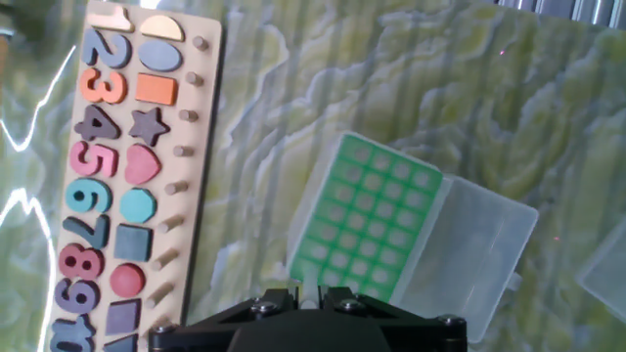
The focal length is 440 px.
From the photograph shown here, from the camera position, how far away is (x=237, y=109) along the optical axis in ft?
1.573

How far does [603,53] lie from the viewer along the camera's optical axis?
0.462m

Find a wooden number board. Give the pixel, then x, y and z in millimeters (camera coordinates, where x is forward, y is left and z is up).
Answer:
(128, 167), at (473, 200, 4)

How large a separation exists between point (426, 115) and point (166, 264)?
1.031ft

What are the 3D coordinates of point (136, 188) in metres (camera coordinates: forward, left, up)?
(0.478, 0.193, -0.018)

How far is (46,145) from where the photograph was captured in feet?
1.597

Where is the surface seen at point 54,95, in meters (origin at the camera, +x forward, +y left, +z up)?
(0.482, 0.284, 0.083)

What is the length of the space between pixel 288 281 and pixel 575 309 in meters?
0.316

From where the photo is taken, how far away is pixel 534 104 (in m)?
0.469

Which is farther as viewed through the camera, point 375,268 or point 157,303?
point 157,303

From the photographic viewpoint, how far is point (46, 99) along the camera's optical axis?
482 mm

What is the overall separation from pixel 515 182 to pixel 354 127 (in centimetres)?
18.3

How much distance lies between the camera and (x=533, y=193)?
1.562 feet

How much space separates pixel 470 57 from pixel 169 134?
0.330m

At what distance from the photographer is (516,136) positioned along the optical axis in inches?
18.58

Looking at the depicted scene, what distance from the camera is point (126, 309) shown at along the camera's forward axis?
0.485 meters

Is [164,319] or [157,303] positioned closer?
[157,303]
